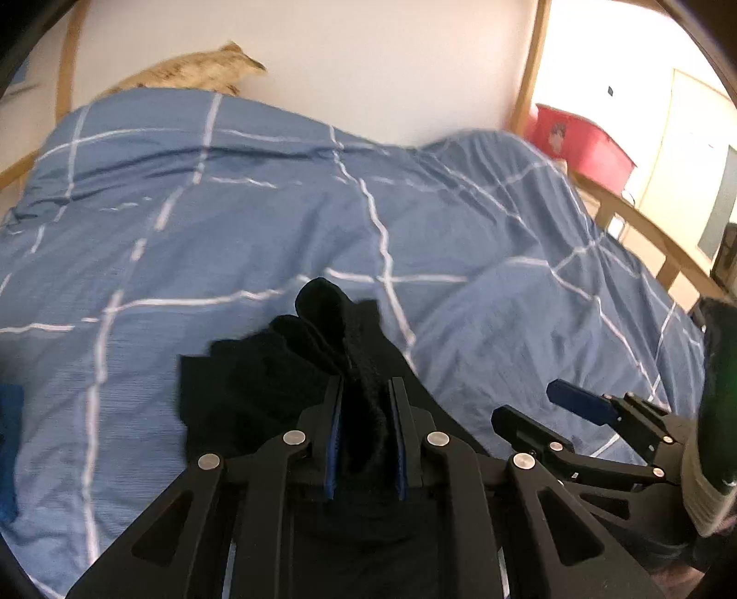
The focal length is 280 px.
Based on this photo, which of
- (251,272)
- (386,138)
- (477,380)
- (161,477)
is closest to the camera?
(161,477)

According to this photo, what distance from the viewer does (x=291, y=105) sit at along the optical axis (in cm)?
72.4

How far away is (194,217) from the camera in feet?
1.020

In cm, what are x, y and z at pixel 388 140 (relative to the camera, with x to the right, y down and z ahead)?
(8.1, -61.9, 87.9)

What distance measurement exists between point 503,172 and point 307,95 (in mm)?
662

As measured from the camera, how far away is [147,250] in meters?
0.254

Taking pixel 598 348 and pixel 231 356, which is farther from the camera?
pixel 598 348

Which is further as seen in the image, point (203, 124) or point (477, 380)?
point (203, 124)

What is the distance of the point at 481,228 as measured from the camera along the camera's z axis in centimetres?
44.8

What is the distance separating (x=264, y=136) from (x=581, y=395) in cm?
70.9

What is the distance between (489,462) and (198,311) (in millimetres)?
256

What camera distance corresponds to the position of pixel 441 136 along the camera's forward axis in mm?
903

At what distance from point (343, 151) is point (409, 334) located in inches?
23.67

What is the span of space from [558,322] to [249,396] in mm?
358

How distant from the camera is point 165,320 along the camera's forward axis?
0.212 meters

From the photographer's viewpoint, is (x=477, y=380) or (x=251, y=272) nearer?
(x=477, y=380)

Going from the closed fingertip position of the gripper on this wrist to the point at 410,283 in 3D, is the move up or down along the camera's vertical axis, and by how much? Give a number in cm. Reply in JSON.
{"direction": "up", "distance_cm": 6.9}

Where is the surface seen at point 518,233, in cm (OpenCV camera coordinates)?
(29.0, -15.0, 46.6)

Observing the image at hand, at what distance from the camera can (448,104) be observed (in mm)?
820

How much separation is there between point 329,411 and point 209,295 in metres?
0.213

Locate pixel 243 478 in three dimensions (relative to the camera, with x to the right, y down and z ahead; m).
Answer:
(-0.033, 0.045, 0.062)

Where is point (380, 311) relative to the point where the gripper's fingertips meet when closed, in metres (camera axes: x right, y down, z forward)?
(0.015, -0.036, 0.150)

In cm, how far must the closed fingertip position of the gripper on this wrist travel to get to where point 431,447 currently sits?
6.1

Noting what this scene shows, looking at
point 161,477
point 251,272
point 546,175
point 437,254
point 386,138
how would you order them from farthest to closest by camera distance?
point 386,138 > point 546,175 > point 437,254 > point 251,272 > point 161,477

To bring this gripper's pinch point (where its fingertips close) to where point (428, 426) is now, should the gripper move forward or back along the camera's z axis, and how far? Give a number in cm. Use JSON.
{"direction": "back", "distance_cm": 4.5}

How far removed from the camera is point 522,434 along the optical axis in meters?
0.117

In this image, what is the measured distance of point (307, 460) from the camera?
70 mm
